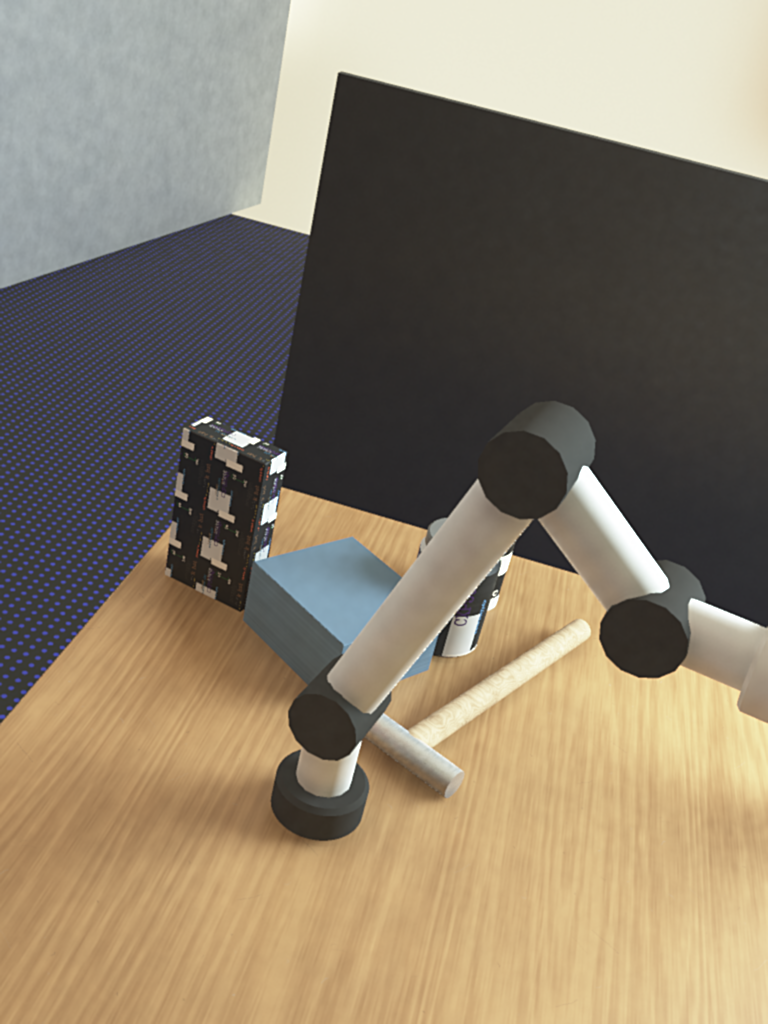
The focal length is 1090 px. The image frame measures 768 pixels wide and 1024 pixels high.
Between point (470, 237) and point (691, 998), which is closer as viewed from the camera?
point (691, 998)

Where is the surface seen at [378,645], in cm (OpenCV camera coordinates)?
(-0.4, 9.4, 77.0)

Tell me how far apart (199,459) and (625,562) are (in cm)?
49.4

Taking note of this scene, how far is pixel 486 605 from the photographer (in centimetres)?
108.6

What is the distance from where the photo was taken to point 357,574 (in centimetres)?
106.9

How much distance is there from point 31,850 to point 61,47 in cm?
384.1

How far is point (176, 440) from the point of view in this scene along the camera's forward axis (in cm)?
337.4

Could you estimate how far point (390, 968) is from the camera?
2.524 ft

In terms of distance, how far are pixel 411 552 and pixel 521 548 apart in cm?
41.9

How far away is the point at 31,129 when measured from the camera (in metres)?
3.98

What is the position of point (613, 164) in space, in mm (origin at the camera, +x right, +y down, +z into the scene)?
(290, -440, 1378)

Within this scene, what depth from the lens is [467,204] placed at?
1439mm

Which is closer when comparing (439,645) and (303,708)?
(303,708)

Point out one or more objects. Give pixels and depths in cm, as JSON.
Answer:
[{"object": "box", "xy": [223, 509], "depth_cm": 105.9}]

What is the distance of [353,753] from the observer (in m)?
0.84

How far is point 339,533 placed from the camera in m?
1.27

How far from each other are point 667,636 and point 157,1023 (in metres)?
0.41

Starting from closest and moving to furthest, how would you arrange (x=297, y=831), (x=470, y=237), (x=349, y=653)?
(x=349, y=653) < (x=297, y=831) < (x=470, y=237)
